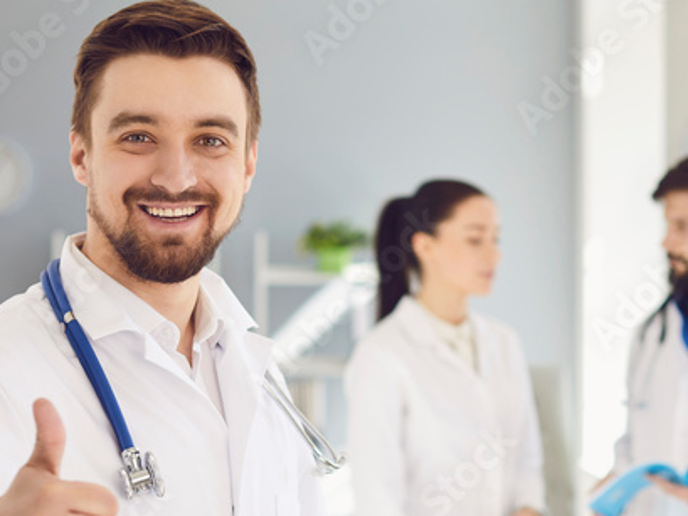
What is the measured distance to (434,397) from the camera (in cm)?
294

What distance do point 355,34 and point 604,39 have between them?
1120 mm

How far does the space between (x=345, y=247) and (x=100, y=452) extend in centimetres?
478

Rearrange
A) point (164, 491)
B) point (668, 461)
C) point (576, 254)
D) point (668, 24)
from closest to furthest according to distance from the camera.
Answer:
point (164, 491) → point (668, 461) → point (668, 24) → point (576, 254)

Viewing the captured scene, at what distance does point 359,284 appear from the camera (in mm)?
6287

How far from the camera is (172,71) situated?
1.47m

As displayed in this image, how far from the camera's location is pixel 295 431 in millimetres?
1628

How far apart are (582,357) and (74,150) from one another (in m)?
4.74

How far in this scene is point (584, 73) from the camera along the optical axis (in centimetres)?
621

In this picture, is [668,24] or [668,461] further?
[668,24]

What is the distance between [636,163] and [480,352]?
3.16 metres

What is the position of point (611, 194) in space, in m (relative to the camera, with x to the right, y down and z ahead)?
(1.14, -0.27, 6.03)

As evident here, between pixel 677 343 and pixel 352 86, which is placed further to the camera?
pixel 352 86

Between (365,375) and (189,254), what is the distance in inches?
59.2

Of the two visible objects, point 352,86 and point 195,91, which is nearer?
point 195,91

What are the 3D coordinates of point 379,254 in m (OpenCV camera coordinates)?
(0.08, -0.01, 3.11)

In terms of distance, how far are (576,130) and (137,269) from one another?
16.9 ft

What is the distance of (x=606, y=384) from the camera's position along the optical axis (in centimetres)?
589

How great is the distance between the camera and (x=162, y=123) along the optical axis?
146 centimetres

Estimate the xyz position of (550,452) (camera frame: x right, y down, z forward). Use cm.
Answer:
(69, 66, 475)

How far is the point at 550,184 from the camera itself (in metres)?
6.43

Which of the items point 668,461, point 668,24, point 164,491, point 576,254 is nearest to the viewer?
point 164,491

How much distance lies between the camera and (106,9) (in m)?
6.43
